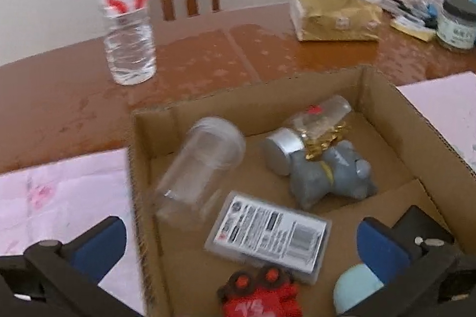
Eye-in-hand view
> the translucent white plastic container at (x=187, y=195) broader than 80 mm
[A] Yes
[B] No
B
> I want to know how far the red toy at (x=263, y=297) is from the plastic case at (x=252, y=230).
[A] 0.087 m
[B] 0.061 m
B
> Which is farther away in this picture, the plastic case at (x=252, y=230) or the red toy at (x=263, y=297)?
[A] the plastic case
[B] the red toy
A
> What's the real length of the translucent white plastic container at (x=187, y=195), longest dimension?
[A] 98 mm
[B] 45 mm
A
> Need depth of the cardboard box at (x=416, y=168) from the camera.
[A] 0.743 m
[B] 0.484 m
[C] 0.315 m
C
